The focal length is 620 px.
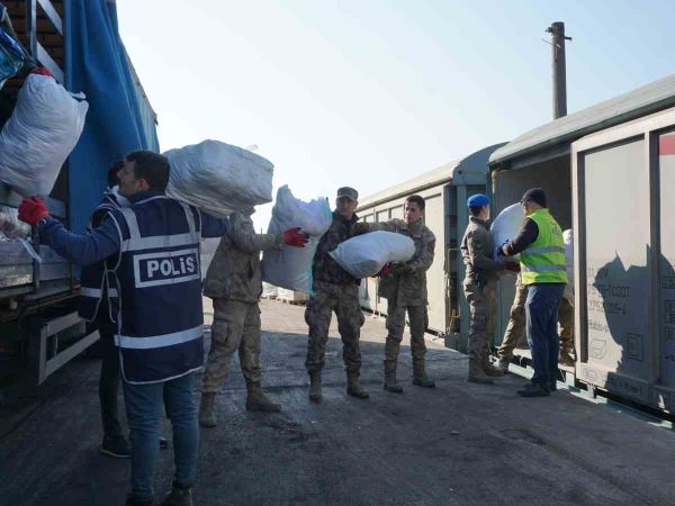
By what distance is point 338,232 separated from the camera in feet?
18.4

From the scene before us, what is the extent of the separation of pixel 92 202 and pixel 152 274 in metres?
1.99

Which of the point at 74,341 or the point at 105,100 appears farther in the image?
the point at 74,341

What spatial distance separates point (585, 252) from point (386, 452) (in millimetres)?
2909

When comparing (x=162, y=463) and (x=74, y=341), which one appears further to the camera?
(x=74, y=341)

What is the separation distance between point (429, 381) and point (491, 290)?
3.72 ft

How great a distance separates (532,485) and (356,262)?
2252mm

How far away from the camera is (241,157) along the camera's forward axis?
12.1 feet

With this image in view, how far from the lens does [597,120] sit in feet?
18.0

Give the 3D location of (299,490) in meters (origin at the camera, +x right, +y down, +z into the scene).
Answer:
(-0.21, 1.30, 3.40)

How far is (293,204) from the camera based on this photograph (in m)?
4.38

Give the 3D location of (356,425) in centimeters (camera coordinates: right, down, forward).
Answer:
(14, 130, 470)

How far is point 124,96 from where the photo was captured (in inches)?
178

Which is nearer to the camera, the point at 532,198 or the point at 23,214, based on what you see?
the point at 23,214

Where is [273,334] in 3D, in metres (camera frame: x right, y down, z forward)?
(-1.03, 1.32, 10.02)

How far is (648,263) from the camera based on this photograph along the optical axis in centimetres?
492

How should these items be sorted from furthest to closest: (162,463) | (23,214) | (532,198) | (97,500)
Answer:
1. (532,198)
2. (162,463)
3. (97,500)
4. (23,214)

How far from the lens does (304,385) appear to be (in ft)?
19.9

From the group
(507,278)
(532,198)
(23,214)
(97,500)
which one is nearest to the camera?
(23,214)

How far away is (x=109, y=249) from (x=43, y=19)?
7.43 feet

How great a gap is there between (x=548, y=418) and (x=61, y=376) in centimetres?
491

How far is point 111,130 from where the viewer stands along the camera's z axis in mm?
4488

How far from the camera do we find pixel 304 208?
4345 mm
